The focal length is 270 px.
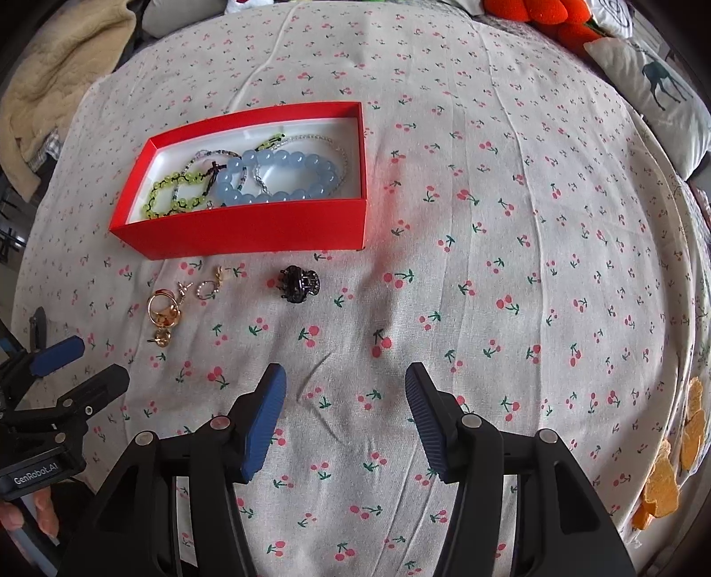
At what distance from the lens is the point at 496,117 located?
0.213 meters

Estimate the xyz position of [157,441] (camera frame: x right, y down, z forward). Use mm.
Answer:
(-59, 45, 61)

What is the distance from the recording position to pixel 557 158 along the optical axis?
199 millimetres

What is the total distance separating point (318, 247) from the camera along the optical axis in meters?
0.183

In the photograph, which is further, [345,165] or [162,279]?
[162,279]

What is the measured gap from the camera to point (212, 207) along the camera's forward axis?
0.509 feet

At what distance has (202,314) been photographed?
0.177 meters

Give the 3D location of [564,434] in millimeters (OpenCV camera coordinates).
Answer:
(159, 99, 134)

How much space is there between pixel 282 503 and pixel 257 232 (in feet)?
0.559

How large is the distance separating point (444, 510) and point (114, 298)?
0.999ft

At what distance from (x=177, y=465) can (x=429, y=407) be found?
0.084 metres

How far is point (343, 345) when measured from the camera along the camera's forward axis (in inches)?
6.56

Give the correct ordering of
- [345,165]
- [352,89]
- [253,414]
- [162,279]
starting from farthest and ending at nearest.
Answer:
[352,89] → [162,279] → [345,165] → [253,414]

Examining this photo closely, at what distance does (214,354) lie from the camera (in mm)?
167

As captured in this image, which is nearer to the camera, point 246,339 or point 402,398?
point 402,398

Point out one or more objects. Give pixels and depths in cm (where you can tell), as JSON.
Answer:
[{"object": "yellow-green bracelet", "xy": [173, 191]}, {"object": "small silver ring", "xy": [206, 290]}, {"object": "blue bead bracelet", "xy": [284, 176]}, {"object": "cherry-print sheet", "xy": [488, 222], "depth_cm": 18.1}]

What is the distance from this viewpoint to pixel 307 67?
0.229m

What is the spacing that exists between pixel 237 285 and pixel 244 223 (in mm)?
51
